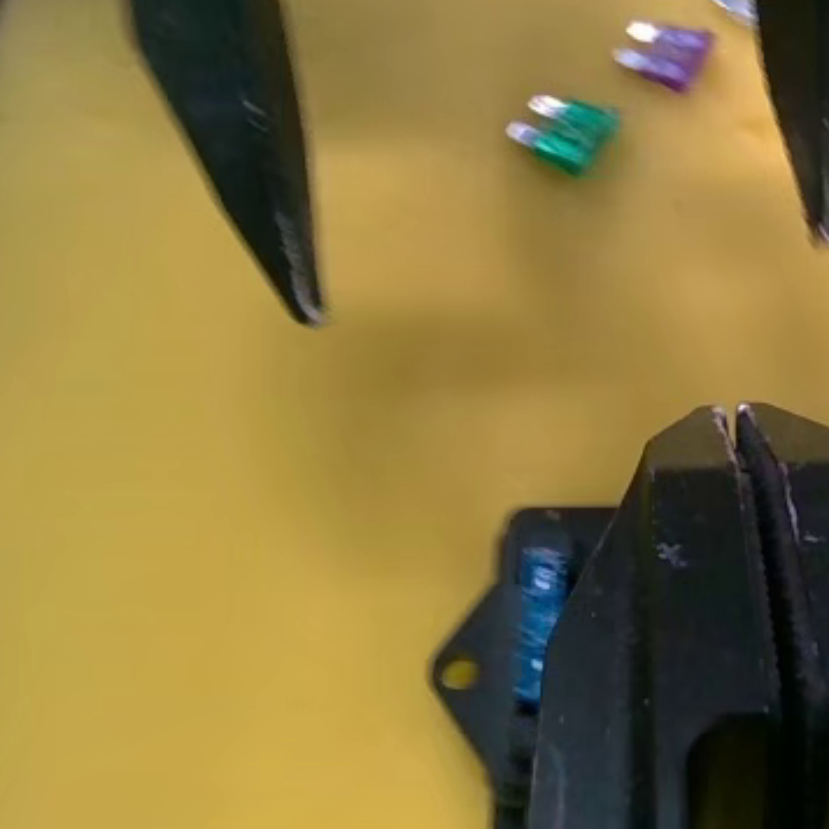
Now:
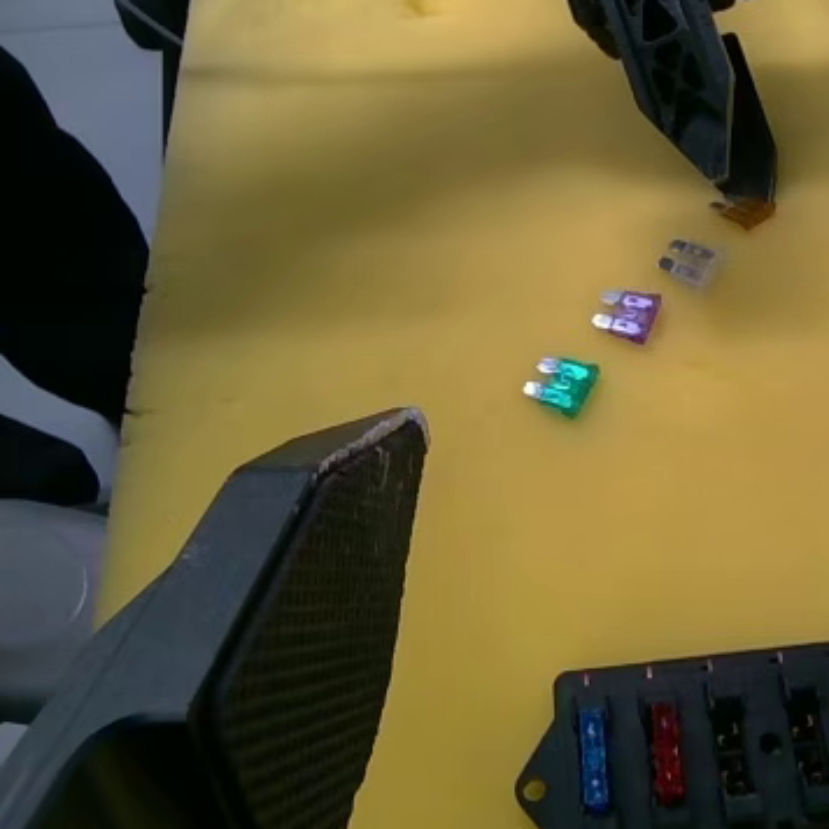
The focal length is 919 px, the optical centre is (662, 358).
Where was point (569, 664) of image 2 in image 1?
[533, 498]
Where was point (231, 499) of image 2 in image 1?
on the gripper
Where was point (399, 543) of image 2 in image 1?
on the gripper
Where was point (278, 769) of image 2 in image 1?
on the gripper
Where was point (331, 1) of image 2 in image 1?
out of view
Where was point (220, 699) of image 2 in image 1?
on the gripper
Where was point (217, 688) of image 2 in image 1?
on the gripper
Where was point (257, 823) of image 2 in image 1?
on the gripper
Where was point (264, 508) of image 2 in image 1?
on the gripper
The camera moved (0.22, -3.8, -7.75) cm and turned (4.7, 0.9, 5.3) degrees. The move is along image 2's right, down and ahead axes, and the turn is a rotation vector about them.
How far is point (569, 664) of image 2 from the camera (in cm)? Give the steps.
In image 1: (533, 498)
Lens distortion: small
Without the rotation = (533, 498) rotated by (-4.7, -0.9, -5.3) degrees = (533, 589)
Shift in y = 589 - 664 = -75 px
Pixels from centre = 589 - 358 = 231 px
Depth = (focal length × move down - pixels from centre × move ahead) / shift = (919 × (-3.8) - 231 × (-7.75)) / (-75) = (-3492.2 - (-1790.25)) / (-75) = -1701.95 / (-75) = 22.7 cm
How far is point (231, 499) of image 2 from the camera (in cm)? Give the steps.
In image 1: it moves with the camera, so can't triangulate
Estimated depth ≈ 7.1 cm
